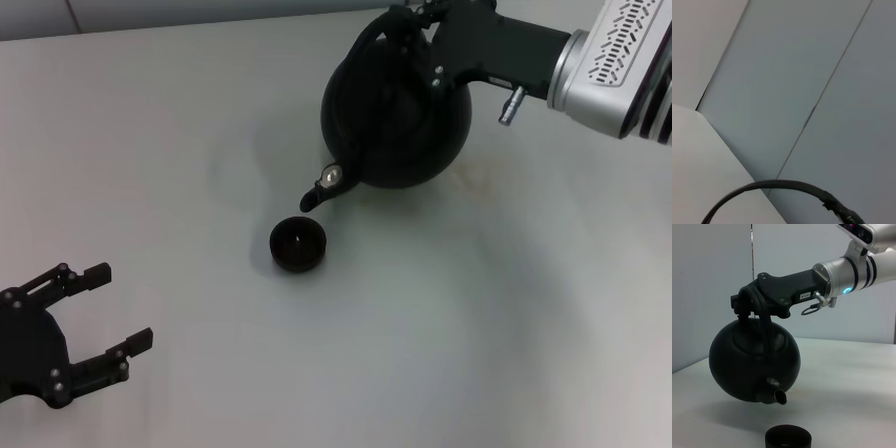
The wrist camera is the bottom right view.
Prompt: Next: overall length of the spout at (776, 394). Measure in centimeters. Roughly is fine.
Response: ~4 centimeters

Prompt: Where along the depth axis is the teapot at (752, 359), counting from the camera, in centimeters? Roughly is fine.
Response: ~38 centimeters

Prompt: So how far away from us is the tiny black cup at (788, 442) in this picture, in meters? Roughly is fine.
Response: ~0.37 meters

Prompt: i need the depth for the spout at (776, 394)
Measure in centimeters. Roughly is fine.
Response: ~37 centimeters

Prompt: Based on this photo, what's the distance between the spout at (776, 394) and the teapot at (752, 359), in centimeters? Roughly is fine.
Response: ~5 centimeters

